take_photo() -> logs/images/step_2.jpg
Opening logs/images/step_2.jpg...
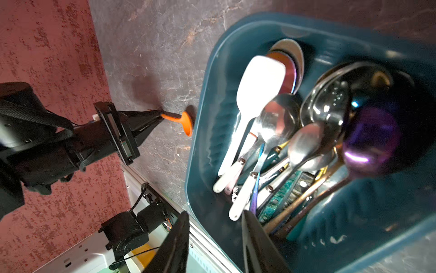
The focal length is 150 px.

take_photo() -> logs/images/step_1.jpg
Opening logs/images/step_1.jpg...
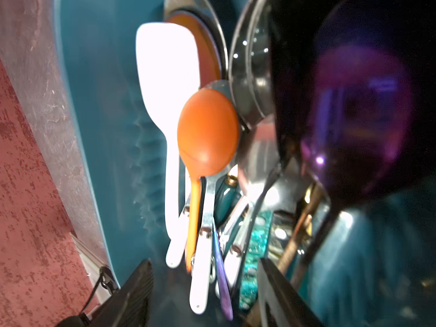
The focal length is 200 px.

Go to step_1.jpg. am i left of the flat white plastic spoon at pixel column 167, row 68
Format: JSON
{"answer": false}
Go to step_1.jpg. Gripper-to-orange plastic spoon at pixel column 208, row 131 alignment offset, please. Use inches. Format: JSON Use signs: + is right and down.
{"right_in": 0.0, "down_in": -2.2}
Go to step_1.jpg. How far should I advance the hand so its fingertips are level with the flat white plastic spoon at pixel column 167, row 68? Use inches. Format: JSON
{"answer_in": 2.3}
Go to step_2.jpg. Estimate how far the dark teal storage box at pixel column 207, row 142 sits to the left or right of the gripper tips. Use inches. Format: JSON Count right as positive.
{"right_in": -0.4}
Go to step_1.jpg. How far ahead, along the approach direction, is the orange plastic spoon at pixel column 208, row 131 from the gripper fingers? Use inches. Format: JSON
{"answer_in": 1.2}
